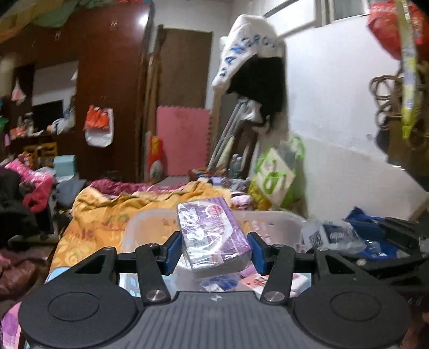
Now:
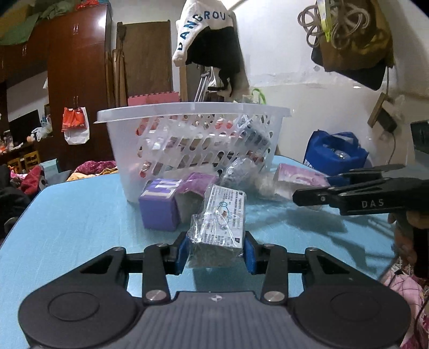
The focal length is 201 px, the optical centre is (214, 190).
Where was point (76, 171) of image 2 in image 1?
[91, 186]
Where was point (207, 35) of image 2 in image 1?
[253, 64]
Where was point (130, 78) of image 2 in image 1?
[163, 86]
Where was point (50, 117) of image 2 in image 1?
[74, 111]
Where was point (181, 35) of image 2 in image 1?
[227, 59]
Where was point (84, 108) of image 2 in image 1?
[111, 109]
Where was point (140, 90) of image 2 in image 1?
[172, 101]
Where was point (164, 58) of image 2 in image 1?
[201, 72]
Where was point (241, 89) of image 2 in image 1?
[278, 131]
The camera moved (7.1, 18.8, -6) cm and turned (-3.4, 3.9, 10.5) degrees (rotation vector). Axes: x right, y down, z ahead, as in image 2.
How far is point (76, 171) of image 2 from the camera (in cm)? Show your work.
Same point in image 1: (91, 186)
Lens distortion: too large to triangulate
Estimated depth ≈ 110.5 cm
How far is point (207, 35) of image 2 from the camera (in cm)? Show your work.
Same point in image 1: (253, 64)
Lens distortion: too large to triangulate
Estimated depth ≈ 105.4 cm
